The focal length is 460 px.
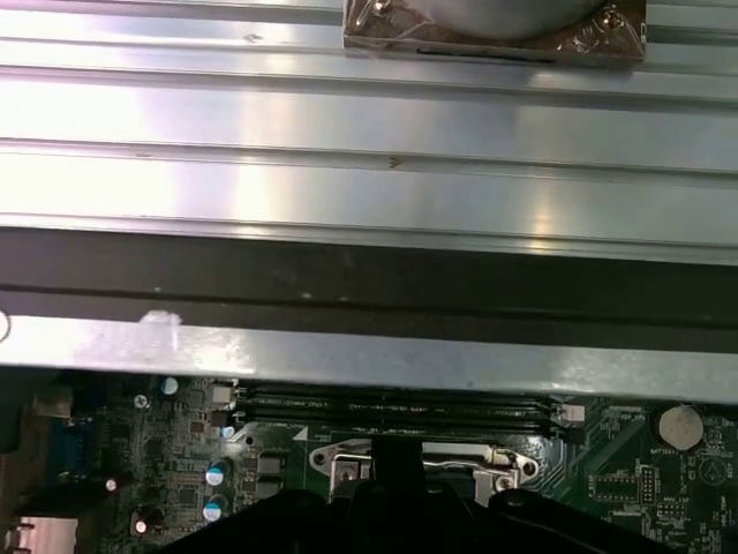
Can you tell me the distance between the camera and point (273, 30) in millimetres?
246

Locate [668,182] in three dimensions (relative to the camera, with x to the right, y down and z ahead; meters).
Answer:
(0.163, -0.054, 0.245)

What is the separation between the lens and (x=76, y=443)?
0.652ft

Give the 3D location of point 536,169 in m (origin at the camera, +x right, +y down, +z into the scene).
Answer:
(0.092, -0.061, 0.245)

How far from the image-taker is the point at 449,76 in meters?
0.245

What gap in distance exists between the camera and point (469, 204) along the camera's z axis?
9.61 inches

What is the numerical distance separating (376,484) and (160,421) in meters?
0.131

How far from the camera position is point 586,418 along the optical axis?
20.7 centimetres

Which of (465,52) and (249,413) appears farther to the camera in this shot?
(465,52)

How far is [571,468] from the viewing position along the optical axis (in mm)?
205

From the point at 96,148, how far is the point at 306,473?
0.199 meters

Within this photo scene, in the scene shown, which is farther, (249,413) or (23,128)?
(23,128)

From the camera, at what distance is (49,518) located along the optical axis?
17.3 centimetres

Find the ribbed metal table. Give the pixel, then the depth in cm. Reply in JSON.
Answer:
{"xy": [347, 128], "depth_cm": 24.3}

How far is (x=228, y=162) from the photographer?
9.57 inches

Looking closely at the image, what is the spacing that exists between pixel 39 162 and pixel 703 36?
36.3cm

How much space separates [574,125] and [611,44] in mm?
44

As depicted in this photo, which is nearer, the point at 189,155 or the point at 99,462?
the point at 99,462
